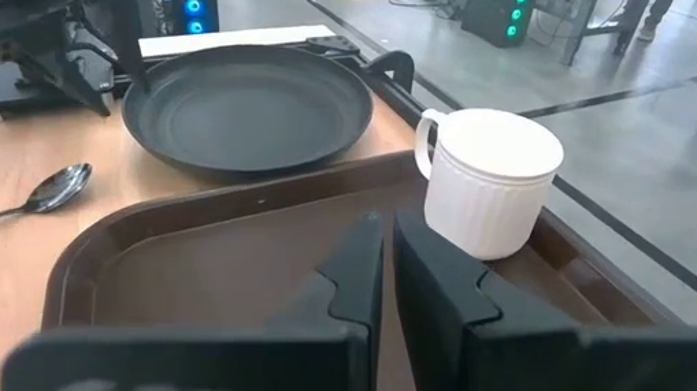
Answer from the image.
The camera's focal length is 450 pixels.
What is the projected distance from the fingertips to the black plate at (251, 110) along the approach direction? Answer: The forward offset of the black plate at (251, 110) from the gripper's fingertips along the gripper's axis is 395 millimetres.
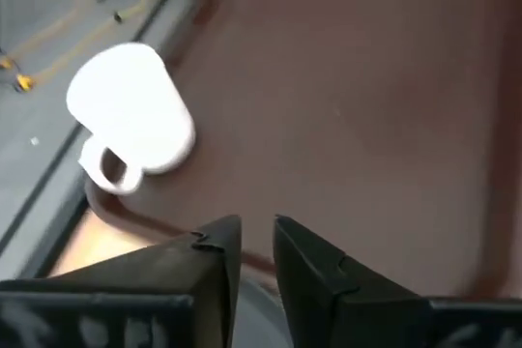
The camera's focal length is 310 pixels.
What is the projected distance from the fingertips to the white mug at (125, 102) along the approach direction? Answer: The forward offset of the white mug at (125, 102) from the gripper's fingertips along the gripper's axis is 151 millimetres.
